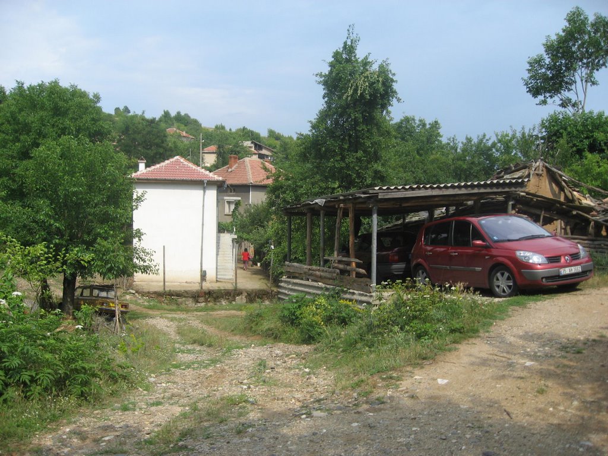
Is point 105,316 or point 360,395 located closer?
point 360,395

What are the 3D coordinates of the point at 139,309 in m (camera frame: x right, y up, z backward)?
(-6.67, -3.28, -22.22)

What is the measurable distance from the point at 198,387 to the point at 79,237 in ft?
35.9

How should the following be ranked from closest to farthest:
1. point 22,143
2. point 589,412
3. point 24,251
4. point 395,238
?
point 589,412, point 24,251, point 395,238, point 22,143

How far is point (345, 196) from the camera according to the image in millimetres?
12594

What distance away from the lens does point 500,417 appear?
5477 millimetres

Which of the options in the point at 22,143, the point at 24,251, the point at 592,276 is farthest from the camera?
the point at 22,143

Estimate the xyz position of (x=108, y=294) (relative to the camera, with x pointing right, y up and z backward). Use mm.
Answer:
(-6937, -2376, -19531)

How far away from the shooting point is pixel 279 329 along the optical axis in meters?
12.7

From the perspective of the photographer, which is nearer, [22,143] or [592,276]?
[592,276]

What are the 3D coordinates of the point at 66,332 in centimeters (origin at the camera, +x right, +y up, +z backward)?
(-366, -161, -846)

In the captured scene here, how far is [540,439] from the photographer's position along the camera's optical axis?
4836 mm

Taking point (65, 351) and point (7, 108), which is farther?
point (7, 108)

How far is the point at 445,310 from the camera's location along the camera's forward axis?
29.6 ft

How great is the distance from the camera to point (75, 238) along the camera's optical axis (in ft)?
58.3

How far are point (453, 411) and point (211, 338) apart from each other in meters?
8.47

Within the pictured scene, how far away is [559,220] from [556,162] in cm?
1125

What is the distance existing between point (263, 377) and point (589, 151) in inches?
951

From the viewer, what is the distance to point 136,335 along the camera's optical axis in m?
14.4

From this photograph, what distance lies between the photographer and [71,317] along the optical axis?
55.4ft

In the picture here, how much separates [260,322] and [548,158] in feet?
66.1

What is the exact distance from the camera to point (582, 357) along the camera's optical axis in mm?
6965

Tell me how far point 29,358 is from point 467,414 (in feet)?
17.4
